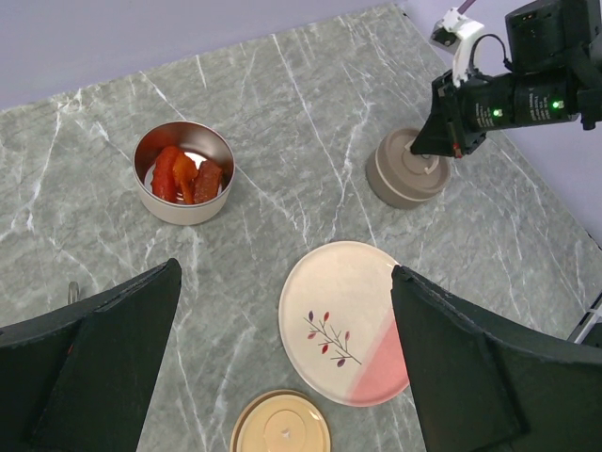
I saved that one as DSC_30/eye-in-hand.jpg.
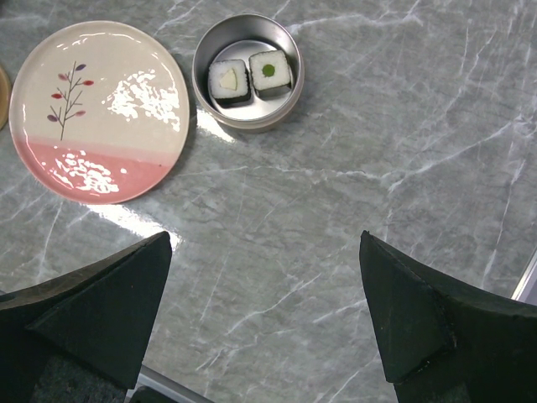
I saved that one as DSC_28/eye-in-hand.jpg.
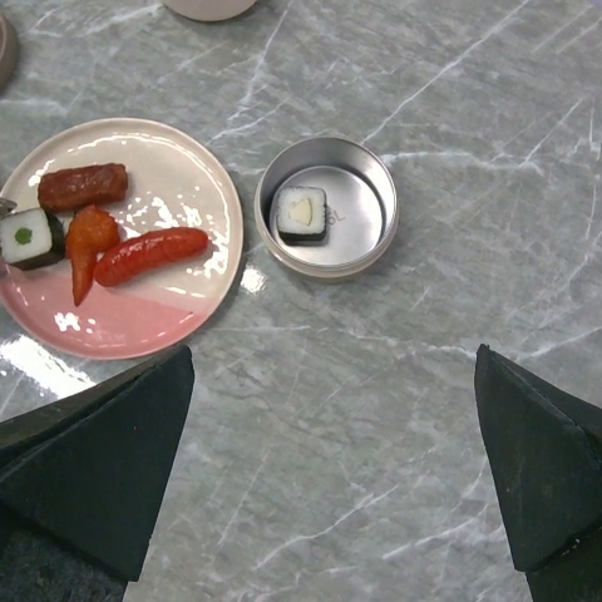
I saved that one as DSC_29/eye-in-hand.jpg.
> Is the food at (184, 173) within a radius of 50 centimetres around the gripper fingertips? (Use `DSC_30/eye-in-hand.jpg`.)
Yes
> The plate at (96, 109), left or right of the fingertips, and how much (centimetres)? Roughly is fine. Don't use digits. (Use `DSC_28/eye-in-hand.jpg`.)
Left twenty centimetres
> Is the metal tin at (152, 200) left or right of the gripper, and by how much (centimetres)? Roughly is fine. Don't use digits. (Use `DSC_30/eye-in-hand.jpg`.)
Left seventeen centimetres
